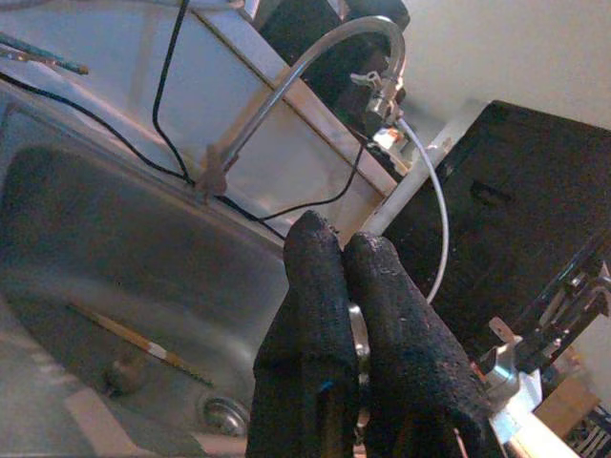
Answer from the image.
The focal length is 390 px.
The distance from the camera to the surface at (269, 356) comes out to 6.7 centimeters.
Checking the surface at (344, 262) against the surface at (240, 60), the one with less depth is the surface at (344, 262).
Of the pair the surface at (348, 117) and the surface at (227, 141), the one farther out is the surface at (348, 117).
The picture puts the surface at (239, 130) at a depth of 59.4 centimeters.
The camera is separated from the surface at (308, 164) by 70.5 centimeters.
